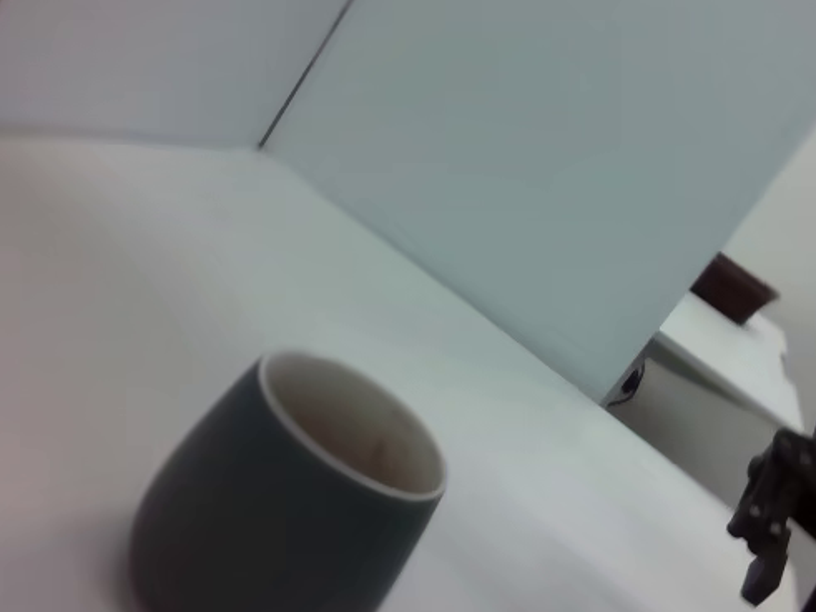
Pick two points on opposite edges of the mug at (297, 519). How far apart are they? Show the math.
Actual span ≈ 8.6 cm
Edges: (175, 451), (398, 576)
Span in the image = √((398 − 175)² + (576 − 451)²) = 256 px
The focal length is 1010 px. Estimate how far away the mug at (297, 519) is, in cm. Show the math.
Depth = focal length × actual span ÷ span in the image = 1010 × 8.6 ÷ 256 = 33.9 cm
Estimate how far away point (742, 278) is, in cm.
218.5
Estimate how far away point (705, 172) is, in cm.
84.5
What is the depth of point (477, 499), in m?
0.570
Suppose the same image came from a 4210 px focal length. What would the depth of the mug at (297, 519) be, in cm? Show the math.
Depth = focal length × actual span ÷ span in the image = 4210 × 8.6 ÷ 256 = 141.4 cm
